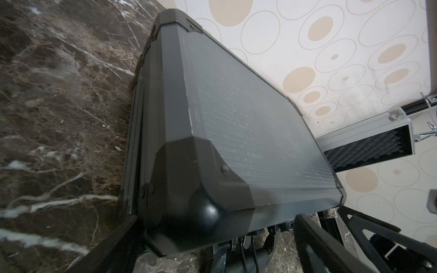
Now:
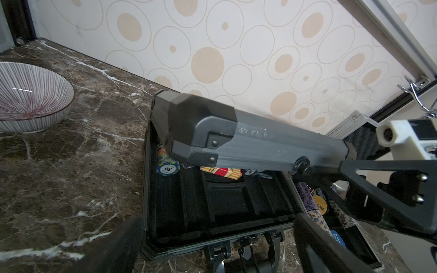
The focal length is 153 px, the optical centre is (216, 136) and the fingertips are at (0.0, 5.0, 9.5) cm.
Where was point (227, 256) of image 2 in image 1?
[231, 249]
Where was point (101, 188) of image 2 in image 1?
[59, 129]
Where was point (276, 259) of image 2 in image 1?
[273, 249]
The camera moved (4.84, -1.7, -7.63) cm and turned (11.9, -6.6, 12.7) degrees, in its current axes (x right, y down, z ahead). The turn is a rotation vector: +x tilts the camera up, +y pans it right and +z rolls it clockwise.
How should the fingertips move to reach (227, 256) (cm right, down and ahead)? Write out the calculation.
Same point in image 1: (231, 249)
Lens distortion: small
With the camera's turn undone = (231, 249) rotated by (-11.9, 6.6, -12.7) degrees = (289, 302)
Parallax in x = 289 - 227 = 62 px
Pixels from centre = 289 - 216 = 73 px
Depth = (focal length * move right - pixels from centre * move ahead) / parallax = (153 * 4.84 - 73 * (-7.63)) / 62 = (740.52 - (-556.99)) / 62 = 1297.51 / 62 = 20.9 cm
Right of the camera ~ 1.5 cm
Down from the camera ~ 15.4 cm
Offset = (right, down, depth) - fingertips = (1.5, 15.4, 20.9) - (0.0, 5.0, 9.5) = (1.5, 10.4, 11.4) cm
Would the fingertips close on that exact spot? no
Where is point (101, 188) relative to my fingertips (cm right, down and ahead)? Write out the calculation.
Same point in image 1: (59, 129)
Lens distortion: small
With the camera's turn undone = (59, 129) rotated by (-11.9, 6.6, -12.7) degrees = (92, 191)
Parallax in x = 92 - 101 = -9 px, too small to triangulate
Depth by eye ~ 23.1 cm
Right of the camera ~ -17.4 cm
Down from the camera ~ 7.3 cm
Offset = (right, down, depth) - fingertips = (-17.4, 7.3, 23.1) - (0.0, 5.0, 9.5) = (-17.4, 2.3, 13.6) cm
Would the fingertips close on that exact spot? no
